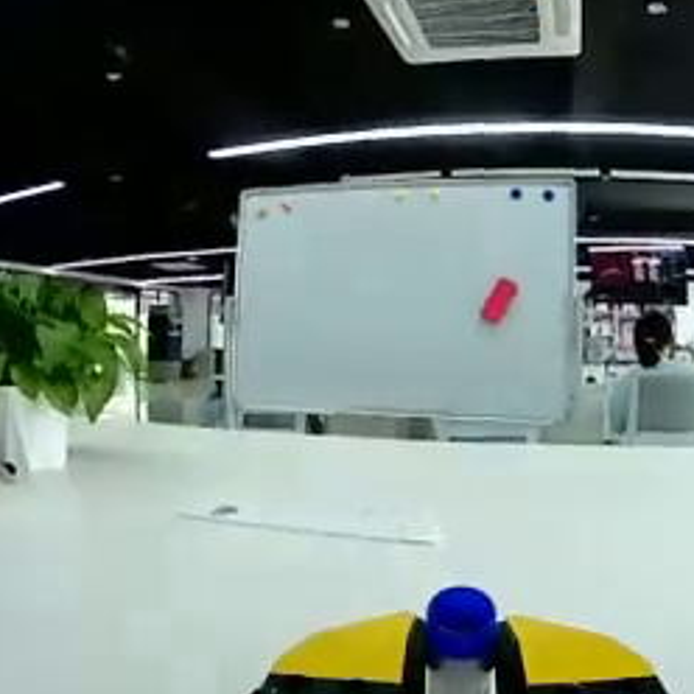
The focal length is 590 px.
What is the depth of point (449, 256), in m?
1.428
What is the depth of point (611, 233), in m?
5.769
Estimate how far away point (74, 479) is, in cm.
71.1
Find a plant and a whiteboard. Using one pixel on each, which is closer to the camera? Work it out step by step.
Plant: at (43, 334), depth ≈ 68.1 cm
Whiteboard: at (359, 278), depth ≈ 147.5 cm
Compare the depths: 68.1 < 147.5
Answer: plant
